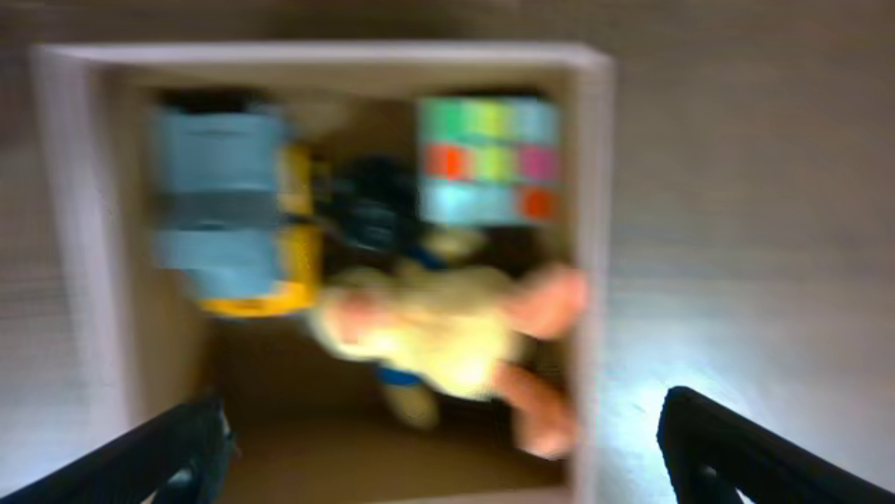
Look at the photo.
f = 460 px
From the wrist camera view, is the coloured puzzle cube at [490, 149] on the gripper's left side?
no
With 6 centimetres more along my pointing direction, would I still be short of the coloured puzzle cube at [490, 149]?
yes
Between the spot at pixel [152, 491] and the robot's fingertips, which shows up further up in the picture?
the robot's fingertips
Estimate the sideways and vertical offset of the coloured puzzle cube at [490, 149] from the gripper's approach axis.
right 1.9 centimetres, up 2.3 centimetres
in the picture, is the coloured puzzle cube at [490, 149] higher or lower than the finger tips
higher
